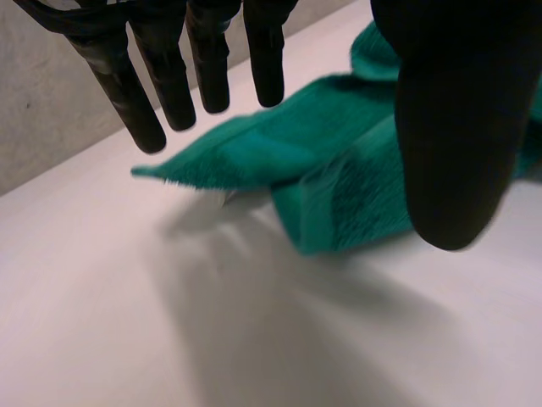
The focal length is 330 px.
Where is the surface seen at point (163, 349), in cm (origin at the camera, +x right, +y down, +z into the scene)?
(-5.6, 7.3, 16.9)

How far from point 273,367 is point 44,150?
1.939ft

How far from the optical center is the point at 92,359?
0.178 m

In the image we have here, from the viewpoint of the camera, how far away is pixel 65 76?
0.547 metres

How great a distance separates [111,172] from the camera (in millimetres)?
414

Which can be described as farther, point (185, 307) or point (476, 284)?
point (185, 307)

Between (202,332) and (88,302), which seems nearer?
(202,332)

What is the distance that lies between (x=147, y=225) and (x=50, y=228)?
0.146m

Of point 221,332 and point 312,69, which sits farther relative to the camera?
point 312,69

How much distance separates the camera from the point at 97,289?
0.225 metres

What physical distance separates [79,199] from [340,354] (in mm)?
348

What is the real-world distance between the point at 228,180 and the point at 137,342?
4.14 inches

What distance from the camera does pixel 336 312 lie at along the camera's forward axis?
0.161 metres

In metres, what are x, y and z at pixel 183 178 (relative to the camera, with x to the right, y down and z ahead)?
(-0.054, -0.017, 0.204)

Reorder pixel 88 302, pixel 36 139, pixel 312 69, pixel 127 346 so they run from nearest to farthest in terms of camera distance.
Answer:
1. pixel 127 346
2. pixel 88 302
3. pixel 312 69
4. pixel 36 139

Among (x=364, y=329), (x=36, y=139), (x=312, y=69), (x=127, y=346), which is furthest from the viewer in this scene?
(x=36, y=139)

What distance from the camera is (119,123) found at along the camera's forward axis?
61.2cm

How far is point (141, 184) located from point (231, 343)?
23.3 cm

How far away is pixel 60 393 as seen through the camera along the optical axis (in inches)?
6.59

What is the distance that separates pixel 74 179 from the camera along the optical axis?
0.453 meters

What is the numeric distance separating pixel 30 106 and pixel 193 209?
0.455 m

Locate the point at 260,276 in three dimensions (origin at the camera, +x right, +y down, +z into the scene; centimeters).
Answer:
(-0.7, 4.1, 19.2)

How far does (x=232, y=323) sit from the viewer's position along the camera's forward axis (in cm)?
17.3
